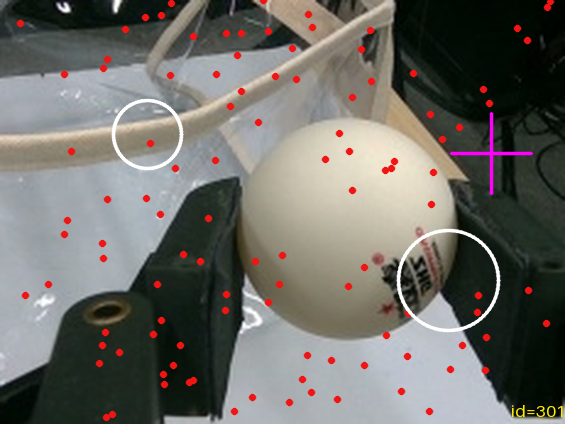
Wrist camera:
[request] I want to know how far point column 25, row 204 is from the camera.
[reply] 36.0 cm
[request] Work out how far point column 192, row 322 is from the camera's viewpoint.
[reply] 7.1 cm
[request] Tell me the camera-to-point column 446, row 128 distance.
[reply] 158.0 cm
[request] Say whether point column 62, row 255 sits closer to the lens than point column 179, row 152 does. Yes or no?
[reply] yes
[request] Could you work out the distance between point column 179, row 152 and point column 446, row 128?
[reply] 131.2 cm
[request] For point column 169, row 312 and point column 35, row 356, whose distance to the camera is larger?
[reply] point column 35, row 356
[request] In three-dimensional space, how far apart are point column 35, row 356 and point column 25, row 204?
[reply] 10.8 cm
